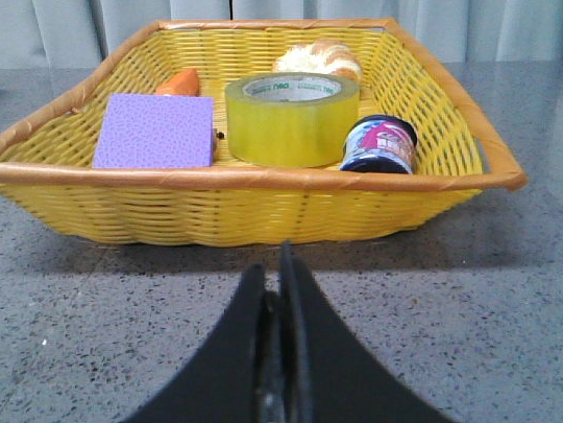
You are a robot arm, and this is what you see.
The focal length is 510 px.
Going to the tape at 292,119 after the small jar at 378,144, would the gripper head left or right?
left
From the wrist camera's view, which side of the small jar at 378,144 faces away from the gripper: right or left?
right
